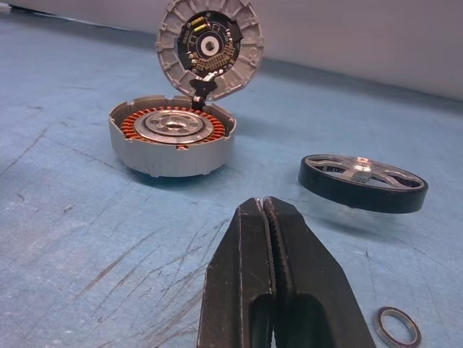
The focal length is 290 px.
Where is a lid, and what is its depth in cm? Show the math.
Location: (210, 45)
Edge pixels: (156, 50), (262, 50)
Apparent size = 262 - 156 = 106 px
Real size: about 8.9 cm
Depth = focal length * real size / apparent size = 290 * 8.9 / 106 = 24.3 cm
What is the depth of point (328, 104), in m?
0.391
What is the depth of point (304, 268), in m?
0.065
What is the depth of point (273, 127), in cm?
30.2
